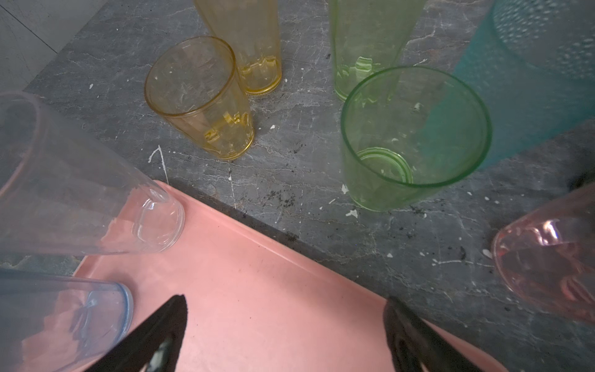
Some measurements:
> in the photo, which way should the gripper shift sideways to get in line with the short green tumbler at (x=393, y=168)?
Right.
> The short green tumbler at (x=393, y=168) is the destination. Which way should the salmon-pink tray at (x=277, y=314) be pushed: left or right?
Right.
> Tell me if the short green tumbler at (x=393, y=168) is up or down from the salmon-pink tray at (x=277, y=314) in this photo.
Up.
